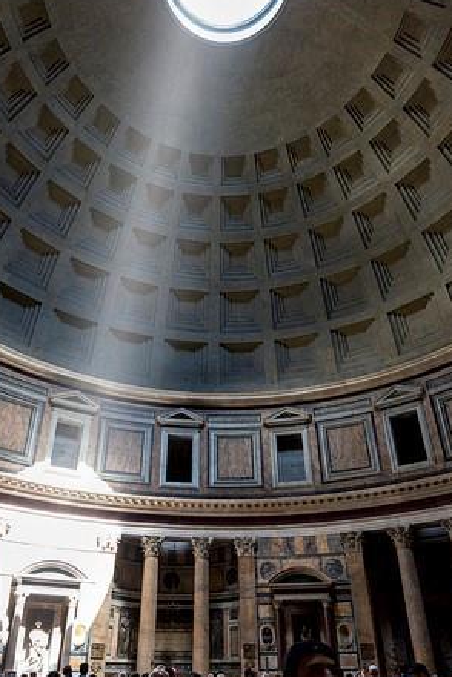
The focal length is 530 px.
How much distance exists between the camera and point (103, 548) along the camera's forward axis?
68.0 feet

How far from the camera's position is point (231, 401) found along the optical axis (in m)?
25.7

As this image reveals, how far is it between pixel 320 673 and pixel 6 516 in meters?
20.0

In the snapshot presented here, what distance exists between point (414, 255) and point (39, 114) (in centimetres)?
1828

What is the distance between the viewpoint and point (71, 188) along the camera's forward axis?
83.1 feet

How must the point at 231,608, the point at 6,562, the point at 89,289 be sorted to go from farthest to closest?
the point at 89,289
the point at 231,608
the point at 6,562

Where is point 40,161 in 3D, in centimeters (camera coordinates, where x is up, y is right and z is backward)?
(801, -846, -2433)

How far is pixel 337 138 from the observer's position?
1026 inches

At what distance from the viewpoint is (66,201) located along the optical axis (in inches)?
1013

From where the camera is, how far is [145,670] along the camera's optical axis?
1866 cm

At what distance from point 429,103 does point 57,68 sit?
53.0 ft

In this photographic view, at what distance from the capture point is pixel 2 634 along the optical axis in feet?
57.2

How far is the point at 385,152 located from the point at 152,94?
36.8ft

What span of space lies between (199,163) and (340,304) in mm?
10165

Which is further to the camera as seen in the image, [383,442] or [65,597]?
[383,442]

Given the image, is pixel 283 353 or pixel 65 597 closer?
pixel 65 597

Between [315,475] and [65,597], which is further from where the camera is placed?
[315,475]

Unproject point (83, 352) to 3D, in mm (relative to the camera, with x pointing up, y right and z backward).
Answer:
(-708, -6953, -25528)

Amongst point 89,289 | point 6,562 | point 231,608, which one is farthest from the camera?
point 89,289

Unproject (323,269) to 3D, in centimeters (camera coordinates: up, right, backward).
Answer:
(347, 496, -2719)

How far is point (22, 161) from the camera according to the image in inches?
939

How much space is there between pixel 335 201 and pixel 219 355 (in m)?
9.66

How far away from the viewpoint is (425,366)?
2343cm
